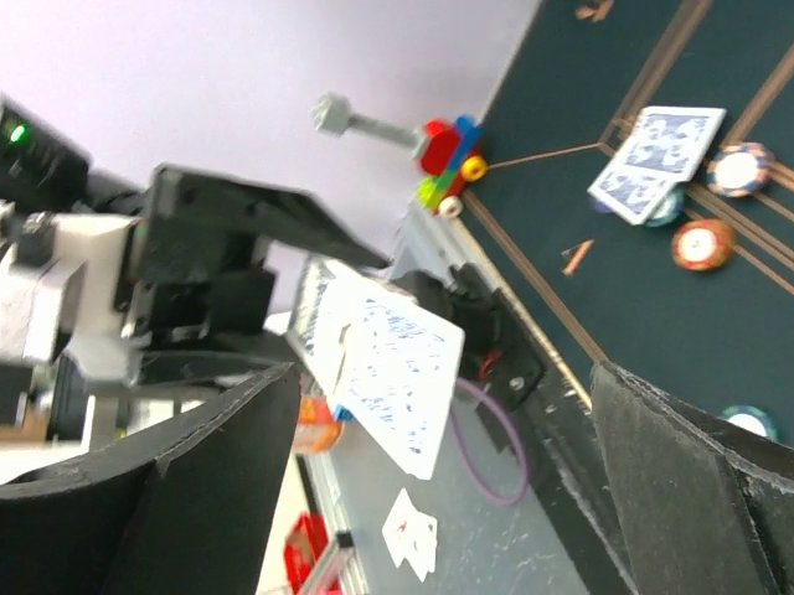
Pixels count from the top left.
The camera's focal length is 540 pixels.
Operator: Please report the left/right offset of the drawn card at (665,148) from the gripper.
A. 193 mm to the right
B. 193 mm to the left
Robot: A
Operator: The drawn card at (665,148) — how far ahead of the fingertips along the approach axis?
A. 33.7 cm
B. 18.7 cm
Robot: A
